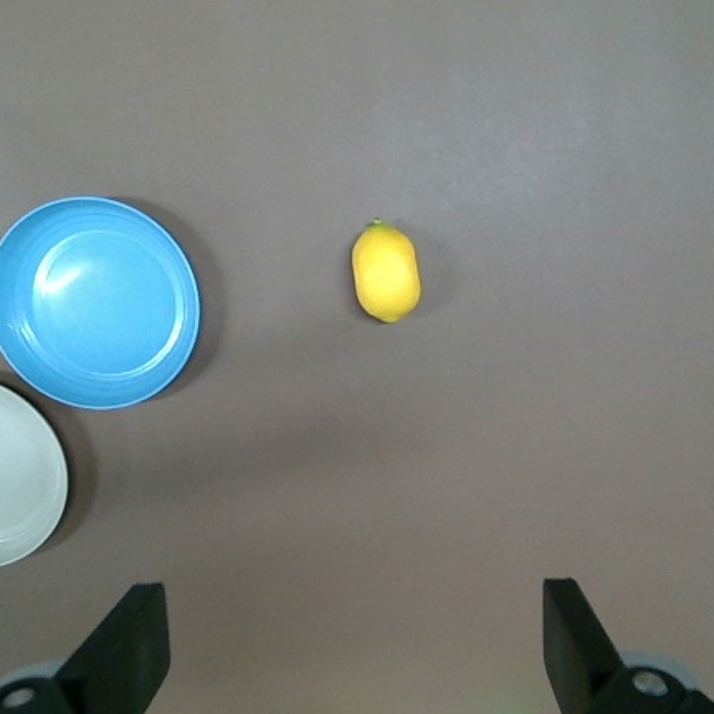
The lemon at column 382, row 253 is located 420 mm from the end effector's fingertips.
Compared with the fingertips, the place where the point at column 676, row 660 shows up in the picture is lower.
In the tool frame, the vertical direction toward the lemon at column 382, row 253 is up.
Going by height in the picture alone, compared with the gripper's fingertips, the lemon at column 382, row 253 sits higher.
